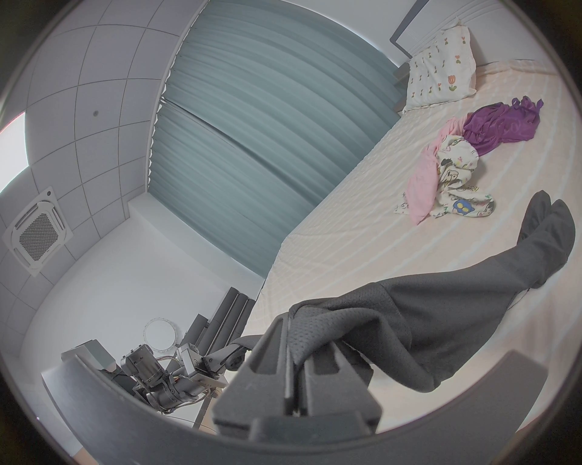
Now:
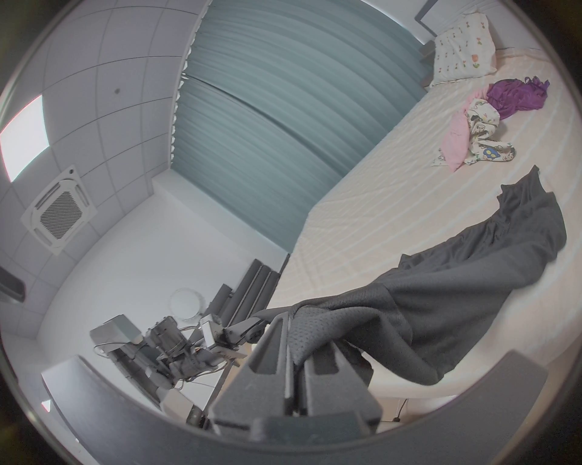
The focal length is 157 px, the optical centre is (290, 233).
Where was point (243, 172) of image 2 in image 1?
[217, 199]
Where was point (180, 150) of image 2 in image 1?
[156, 174]
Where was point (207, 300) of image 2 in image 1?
[183, 330]
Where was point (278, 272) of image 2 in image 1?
[255, 300]
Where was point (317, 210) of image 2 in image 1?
[288, 243]
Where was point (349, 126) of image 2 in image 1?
[320, 155]
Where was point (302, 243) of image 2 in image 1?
[272, 279]
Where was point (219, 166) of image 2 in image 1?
[194, 193]
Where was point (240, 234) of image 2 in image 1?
[215, 262]
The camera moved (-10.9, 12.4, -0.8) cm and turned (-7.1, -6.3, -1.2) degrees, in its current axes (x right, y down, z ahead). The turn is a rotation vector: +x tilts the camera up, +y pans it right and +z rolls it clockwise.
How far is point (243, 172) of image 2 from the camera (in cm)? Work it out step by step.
Same point in image 1: (217, 199)
Lens distortion: small
Without the rotation = (217, 199) rotated by (7.1, 6.3, 1.2) degrees = (236, 179)
Disparity in x = 236 - 243 = -7 px, too small to triangulate
Depth ~ 209.5 cm
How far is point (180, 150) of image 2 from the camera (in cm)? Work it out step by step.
Same point in image 1: (156, 174)
Lens distortion: too large to triangulate
Depth ~ 212.8 cm
